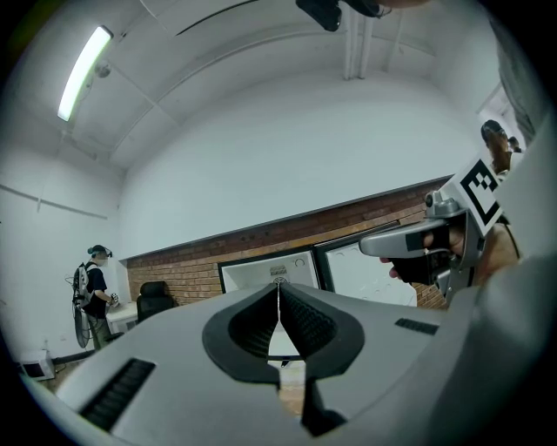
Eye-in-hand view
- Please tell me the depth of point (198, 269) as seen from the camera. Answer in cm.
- ~100.6 centimetres
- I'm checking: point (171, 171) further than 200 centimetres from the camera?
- No
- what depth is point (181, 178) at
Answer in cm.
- ~106.4 centimetres
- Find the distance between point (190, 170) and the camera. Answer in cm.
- ~105.2 centimetres
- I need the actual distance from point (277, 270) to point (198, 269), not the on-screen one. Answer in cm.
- ~78.7 centimetres
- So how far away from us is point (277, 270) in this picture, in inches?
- ~25.7 inches
